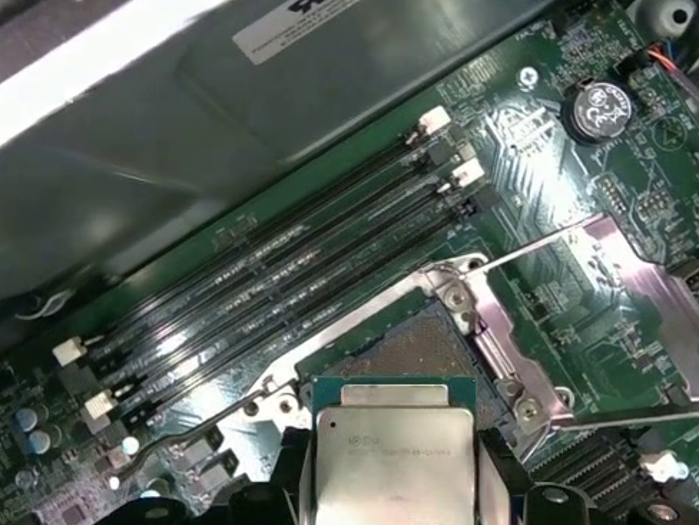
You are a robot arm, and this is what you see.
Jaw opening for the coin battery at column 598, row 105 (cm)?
About 2.4 cm.

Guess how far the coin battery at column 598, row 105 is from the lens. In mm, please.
About 197 mm.

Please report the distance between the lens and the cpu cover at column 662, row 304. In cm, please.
About 14.7 cm.

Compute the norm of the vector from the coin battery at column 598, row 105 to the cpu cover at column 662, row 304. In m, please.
About 0.080 m.

